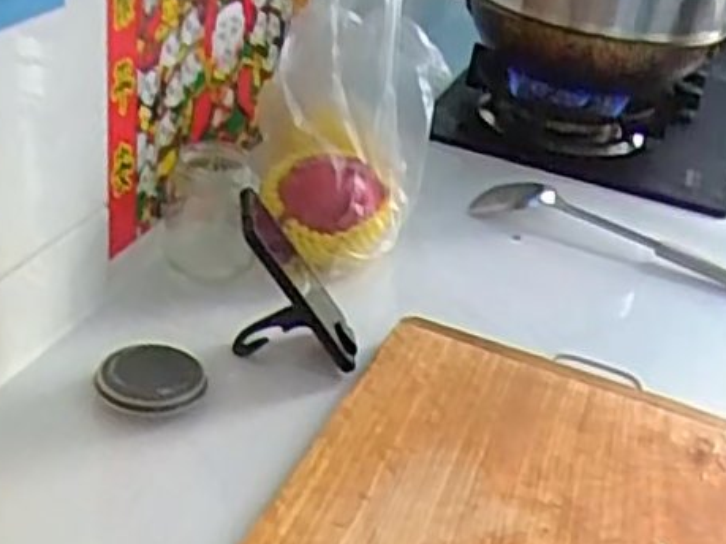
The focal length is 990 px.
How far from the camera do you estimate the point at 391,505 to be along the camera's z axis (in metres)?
0.67

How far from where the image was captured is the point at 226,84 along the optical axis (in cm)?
95.0

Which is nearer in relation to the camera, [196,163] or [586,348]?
[196,163]

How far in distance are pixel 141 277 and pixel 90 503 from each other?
0.23 metres

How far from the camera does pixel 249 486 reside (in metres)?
0.74

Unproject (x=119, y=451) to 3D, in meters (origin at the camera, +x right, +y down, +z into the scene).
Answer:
(-0.176, 0.129, 0.711)

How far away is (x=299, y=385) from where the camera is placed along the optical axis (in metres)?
0.83

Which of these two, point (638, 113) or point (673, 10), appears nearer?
point (673, 10)

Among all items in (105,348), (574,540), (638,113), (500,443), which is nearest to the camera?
(574,540)

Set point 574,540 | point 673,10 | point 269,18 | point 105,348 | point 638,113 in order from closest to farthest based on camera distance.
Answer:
point 574,540 < point 105,348 < point 269,18 < point 673,10 < point 638,113

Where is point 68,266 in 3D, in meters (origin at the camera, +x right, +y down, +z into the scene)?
(-0.230, -0.004, 0.772)

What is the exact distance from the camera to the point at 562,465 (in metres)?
0.73

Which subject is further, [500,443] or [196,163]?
[196,163]

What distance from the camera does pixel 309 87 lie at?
962 mm

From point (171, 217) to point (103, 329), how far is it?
126 mm

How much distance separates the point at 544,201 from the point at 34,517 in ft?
2.12

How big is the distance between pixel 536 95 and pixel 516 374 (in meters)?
0.57

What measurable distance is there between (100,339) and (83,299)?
1.45 inches

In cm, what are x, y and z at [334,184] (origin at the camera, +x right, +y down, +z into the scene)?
(-2.6, -8.0, 90.4)

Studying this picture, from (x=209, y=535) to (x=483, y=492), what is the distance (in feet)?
0.66

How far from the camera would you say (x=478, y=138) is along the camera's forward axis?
129.3 centimetres

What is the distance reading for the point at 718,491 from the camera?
28.75 inches

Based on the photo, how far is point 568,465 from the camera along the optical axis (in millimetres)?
727
